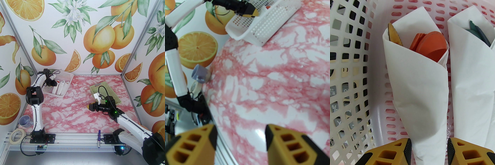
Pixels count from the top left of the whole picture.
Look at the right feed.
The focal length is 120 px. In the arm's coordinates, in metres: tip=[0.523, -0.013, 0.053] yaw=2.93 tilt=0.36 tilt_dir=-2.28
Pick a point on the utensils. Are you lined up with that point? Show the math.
Utensils: pixel (433, 46)
Spot straight below the gripper: (422, 138)
Gap right in the image ≈ 0.009 m
Gap up in the image ≈ 0.074 m
Image right, in the arm's axes = (cos(yaw), sin(yaw)) = (cos(2.93), sin(2.93)) = (-0.978, 0.210)
Image up, in the arm's axes = (-sin(yaw), cos(yaw)) = (-0.210, -0.978)
Move = gap right × image right + gap up × image up = 0.009 × (-0.978, 0.210) + 0.074 × (-0.210, -0.978) = (-0.024, -0.070) m
Goal = tip + move = (0.523, -0.013) + (-0.024, -0.070) = (0.499, -0.083) m
Distance to move = √((-0.024)² + (-0.070)²) = 0.074 m
Lined up (within 0.02 m)? 0.074 ≥ 0.02, so no
